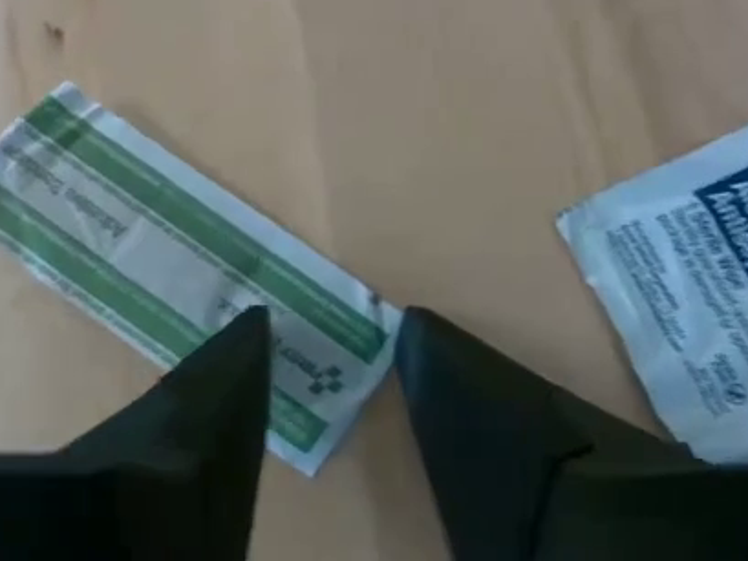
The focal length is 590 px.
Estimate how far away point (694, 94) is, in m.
0.108
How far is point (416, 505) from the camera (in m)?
0.103
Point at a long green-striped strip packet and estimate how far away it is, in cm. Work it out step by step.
Pixel: (147, 260)
Edges: (0, 136), (364, 401)
Size in pixels = √((364 − 0)² + (401 − 136)²) = 450 px
True size ≈ 9.1 cm
Distance = focal length × true size / size in pixels = 590 × 9.1 / 450 = 11.9 cm
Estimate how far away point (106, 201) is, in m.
0.118
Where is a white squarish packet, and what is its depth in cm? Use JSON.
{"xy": [723, 306], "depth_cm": 10.1}
